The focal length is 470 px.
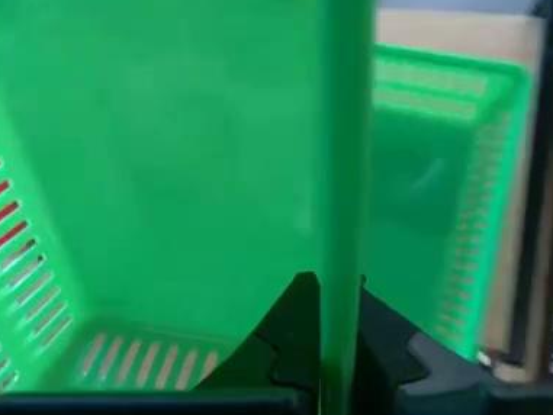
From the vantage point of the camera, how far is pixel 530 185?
40.0cm

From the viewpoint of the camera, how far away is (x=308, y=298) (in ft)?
0.293

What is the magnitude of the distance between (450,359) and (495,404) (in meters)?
0.030

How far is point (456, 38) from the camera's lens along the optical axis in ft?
1.438

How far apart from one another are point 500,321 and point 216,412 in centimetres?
41.0

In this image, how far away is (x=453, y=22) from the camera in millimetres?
441

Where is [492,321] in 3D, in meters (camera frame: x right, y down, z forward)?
(0.180, 0.095, 0.390)

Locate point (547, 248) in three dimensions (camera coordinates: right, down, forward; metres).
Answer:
(0.229, 0.035, 0.395)

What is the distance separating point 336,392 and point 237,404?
0.047 m

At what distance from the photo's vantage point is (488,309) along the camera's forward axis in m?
0.392

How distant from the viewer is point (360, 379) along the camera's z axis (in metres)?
0.074

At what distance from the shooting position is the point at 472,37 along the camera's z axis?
1.429ft

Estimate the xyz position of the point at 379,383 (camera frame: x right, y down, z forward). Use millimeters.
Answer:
(14, 25, 66)

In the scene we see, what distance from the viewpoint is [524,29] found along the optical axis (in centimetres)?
42.7

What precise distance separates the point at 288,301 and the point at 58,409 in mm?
57

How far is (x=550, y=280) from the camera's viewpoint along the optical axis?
1.272ft
